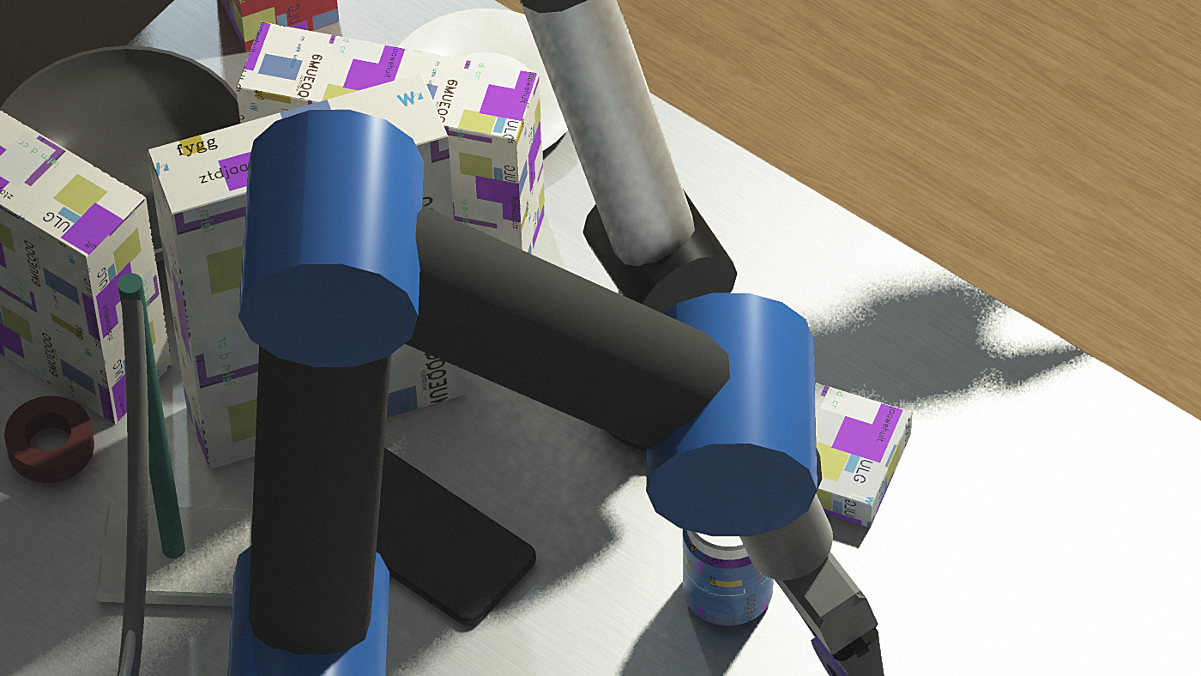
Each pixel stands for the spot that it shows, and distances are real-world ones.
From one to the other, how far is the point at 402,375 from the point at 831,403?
29.5cm

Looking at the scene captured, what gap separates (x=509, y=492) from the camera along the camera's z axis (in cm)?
332.7

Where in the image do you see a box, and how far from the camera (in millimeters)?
(857,451), 3308 millimeters

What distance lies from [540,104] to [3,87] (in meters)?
0.50

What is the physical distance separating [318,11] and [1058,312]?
34.75 inches

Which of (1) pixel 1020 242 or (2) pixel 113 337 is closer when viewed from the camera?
(2) pixel 113 337

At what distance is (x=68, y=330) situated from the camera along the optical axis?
330.6cm

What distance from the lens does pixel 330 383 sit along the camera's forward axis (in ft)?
9.13

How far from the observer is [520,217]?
3375mm

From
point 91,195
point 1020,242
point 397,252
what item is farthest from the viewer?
point 1020,242

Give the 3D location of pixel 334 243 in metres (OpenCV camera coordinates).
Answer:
(-0.146, -0.052, 2.669)

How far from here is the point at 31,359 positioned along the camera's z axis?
337.7cm

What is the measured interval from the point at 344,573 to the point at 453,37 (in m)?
0.70

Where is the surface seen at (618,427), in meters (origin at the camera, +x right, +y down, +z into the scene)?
(0.010, 0.052, 2.820)

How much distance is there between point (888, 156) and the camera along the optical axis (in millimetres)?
4268

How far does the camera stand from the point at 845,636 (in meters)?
2.97

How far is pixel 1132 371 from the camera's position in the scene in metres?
4.13

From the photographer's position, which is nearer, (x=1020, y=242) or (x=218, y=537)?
(x=218, y=537)
